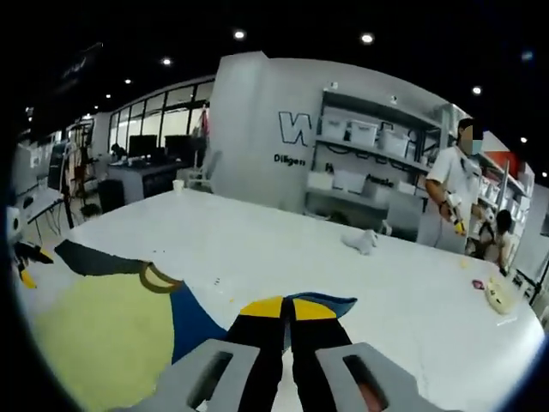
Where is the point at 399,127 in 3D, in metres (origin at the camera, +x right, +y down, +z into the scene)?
(1.597, -1.217, 1.957)

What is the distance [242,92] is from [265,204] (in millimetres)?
1740

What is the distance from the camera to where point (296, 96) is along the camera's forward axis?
7.128 ft

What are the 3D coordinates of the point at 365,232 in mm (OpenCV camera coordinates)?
(348, 76, 727)

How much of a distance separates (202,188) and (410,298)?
2.438m

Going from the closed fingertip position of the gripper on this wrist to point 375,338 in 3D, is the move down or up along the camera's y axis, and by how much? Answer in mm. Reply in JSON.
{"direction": "down", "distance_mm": 203}

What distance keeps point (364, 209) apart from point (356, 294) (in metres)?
2.093

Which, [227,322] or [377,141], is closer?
[227,322]

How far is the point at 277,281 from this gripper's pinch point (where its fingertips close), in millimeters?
323

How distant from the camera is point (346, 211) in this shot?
7.814 ft

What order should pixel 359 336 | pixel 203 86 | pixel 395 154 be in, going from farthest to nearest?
1. pixel 203 86
2. pixel 395 154
3. pixel 359 336

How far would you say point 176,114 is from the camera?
10.200ft

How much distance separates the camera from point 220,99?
2.199 m

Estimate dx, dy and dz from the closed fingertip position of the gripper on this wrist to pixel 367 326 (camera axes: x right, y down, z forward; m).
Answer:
(0.169, 0.190, 0.185)

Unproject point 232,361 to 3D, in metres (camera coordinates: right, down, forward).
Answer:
(-0.019, 0.052, 0.046)

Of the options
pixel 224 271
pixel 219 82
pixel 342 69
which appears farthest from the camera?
pixel 219 82

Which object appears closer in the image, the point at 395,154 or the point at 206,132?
the point at 395,154

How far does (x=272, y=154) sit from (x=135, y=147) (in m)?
2.180

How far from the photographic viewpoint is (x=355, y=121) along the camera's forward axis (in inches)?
62.53

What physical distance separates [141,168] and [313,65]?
2707 mm

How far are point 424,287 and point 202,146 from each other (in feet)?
9.118

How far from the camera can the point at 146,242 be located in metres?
0.447

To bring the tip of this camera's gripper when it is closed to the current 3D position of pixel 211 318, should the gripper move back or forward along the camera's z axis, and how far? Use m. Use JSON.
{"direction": "forward", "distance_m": 0.158}

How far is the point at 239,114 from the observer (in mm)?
2232

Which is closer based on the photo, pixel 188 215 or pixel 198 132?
pixel 188 215

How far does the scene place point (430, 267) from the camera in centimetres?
56.2

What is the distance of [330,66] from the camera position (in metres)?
1.907
